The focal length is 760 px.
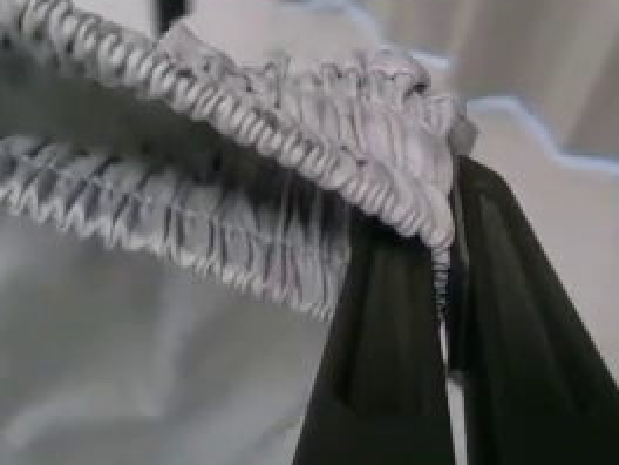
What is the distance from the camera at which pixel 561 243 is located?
1.262 metres

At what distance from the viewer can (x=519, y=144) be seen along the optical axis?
137.8 cm

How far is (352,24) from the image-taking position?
4.972 ft

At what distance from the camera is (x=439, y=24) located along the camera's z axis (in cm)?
140.0

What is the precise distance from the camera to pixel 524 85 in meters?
1.362

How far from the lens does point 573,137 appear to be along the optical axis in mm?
1324

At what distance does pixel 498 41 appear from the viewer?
131.0 centimetres
